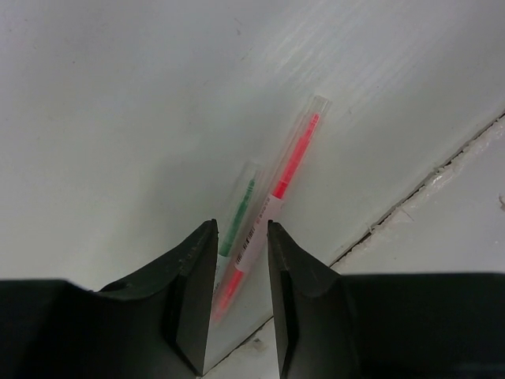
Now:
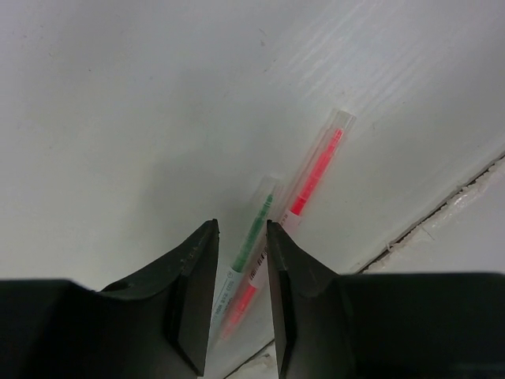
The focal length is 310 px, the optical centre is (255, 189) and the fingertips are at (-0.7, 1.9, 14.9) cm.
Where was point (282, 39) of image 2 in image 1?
[257, 28]
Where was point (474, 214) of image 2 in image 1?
[451, 194]
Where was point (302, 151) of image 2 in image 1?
[282, 136]
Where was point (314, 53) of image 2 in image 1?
[289, 40]
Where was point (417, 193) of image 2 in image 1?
[395, 175]
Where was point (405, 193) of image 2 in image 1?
[384, 175]
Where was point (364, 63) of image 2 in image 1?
[338, 49]
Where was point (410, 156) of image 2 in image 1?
[387, 139]
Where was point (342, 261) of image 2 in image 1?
[326, 245]
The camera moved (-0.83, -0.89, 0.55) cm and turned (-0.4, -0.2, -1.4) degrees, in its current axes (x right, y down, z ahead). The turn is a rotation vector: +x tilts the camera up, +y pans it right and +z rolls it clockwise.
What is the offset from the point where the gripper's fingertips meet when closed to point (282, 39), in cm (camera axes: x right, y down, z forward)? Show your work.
Same point in image 1: (257, 28)
Lens distortion: small
Without the rotation = (257, 28) rotated by (0.4, 0.2, 1.4) degrees = (262, 25)
Shift in x = 262 − 282 = -20 px
Pixels from centre = 262 − 255 = 7 px
Depth = (focal length × move right − pixels from centre × move ahead) ÷ shift = (310 × (-0.83) − 7 × 0.55) ÷ (-20) = (-257.3 − 3.85) ÷ (-20) = -261.15 ÷ (-20) = 13.1 cm
Right of the camera = (x − centre x) × depth ÷ focal length = (282 − 255) × 13.1 ÷ 310 = 1.1 cm
Down from the camera = (y − centre y) × depth ÷ focal length = (39 − 189) × 13.1 ÷ 310 = -6.3 cm
From the fingertips = (right, down, depth) − fingertips = (1.1, -6.3, 13.1) − (-0.7, 1.9, 14.9) = (1.8, -8.2, -1.8) cm
Is that point where the fingertips would close? no
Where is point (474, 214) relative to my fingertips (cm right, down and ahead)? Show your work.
Same point in image 1: (451, 194)
Lens distortion: small
Without the rotation = (451, 194) rotated by (0.4, 0.2, 1.4) degrees = (452, 197)
Shift in x = 452 − 474 = -22 px
Pixels from centre = 452 − 255 = 197 px
Depth = (focal length × move right − pixels from centre × move ahead) ÷ shift = (310 × (-0.83) − 197 × 0.55) ÷ (-22) = (-257.3 − 108.35) ÷ (-22) = -365.65 ÷ (-22) = 16.6 cm
Right of the camera ≈ 11.9 cm
Down from the camera ≈ 1.3 cm
From the fingertips = (right, down, depth) − fingertips = (11.9, 1.3, 16.6) − (-0.7, 1.9, 14.9) = (12.6, -0.6, 1.7) cm
Is that point where the fingertips would close? no
